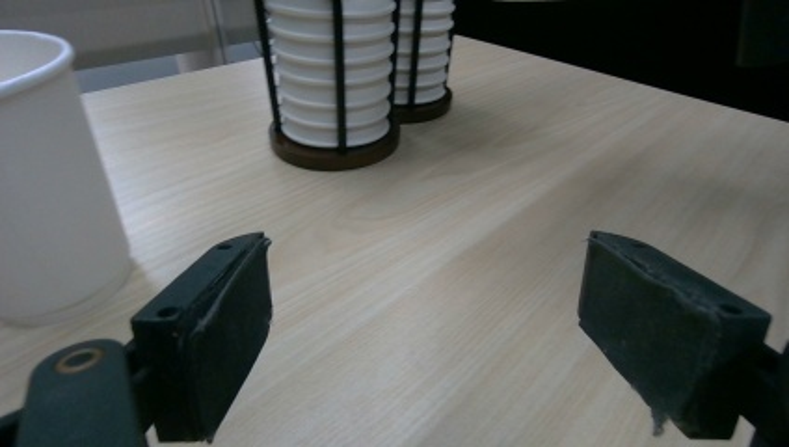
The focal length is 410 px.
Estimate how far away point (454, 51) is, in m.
0.551
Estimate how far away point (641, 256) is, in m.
0.083
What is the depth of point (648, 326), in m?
0.075
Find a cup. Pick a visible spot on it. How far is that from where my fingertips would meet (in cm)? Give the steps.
Where the fingertips would meet: pixel (429, 250), depth ≈ 11.4 cm
Cup: pixel (64, 246), depth ≈ 16.8 cm
Forward = object depth − fingertip depth = 16.8 − 11.4 = 5.4 cm
Right of the fingertips ≈ -14.8 cm
Down from the fingertips ≈ 0.2 cm
Distance = √(forward² + right² + down²) = √(5.4² + (-14.8)² + 0.2²) = 15.8 cm
